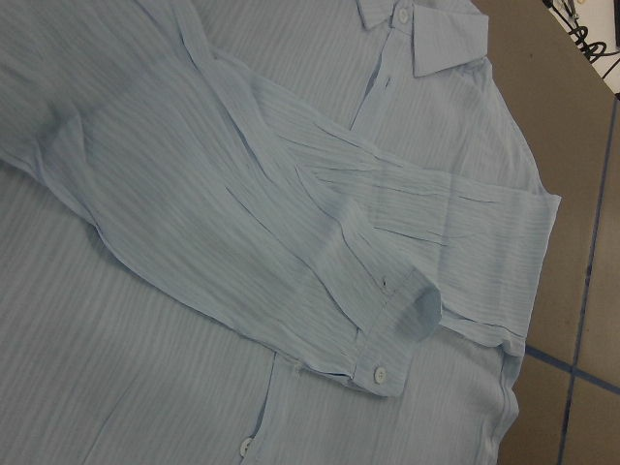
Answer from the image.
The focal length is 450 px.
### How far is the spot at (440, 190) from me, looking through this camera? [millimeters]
419 mm

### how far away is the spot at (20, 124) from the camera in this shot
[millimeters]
227 mm

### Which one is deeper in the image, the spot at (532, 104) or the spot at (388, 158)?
the spot at (532, 104)

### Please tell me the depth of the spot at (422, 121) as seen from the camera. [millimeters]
412 mm

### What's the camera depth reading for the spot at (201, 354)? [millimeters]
283 mm

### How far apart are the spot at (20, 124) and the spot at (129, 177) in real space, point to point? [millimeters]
57 mm

